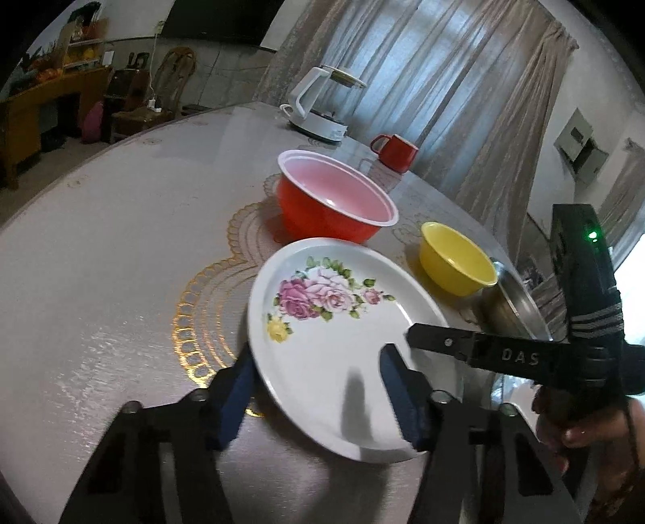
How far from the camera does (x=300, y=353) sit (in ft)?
0.46

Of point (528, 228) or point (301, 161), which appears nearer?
point (301, 161)

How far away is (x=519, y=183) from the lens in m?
1.32

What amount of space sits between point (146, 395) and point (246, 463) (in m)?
0.06

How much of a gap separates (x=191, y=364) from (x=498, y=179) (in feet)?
6.66

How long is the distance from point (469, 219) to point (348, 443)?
0.81m

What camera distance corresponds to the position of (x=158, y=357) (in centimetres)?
10.4

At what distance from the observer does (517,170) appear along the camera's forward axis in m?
1.27

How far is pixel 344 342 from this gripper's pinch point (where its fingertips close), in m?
0.03

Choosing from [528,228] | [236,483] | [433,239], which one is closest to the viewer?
[236,483]

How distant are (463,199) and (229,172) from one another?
1811 millimetres

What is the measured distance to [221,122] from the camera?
34.8cm

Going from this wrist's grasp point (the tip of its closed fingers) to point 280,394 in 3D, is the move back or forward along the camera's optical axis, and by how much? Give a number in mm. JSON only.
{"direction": "back", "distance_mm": 33}

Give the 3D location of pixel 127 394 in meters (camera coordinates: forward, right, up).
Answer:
(0.083, -0.093, -0.055)

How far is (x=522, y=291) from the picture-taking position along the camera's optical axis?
12.55 inches

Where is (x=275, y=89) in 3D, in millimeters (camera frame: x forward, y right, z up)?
(1323, -314, 1344)

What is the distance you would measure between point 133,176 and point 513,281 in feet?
1.77

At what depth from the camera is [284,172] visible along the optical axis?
0.18 m

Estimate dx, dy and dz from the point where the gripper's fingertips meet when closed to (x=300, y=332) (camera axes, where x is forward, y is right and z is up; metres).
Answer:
(0.019, -0.012, 0.004)

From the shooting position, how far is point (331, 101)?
432 mm

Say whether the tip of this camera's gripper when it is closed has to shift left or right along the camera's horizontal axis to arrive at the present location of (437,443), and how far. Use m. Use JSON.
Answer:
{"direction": "right", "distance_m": 0.034}

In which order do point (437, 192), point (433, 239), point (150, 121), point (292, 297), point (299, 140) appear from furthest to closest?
point (150, 121), point (437, 192), point (299, 140), point (433, 239), point (292, 297)

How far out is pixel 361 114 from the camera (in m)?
1.39

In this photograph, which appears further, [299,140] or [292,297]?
[299,140]

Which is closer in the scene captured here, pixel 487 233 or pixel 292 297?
pixel 292 297

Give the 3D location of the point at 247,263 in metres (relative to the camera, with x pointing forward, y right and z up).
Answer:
(0.173, -0.053, 0.013)
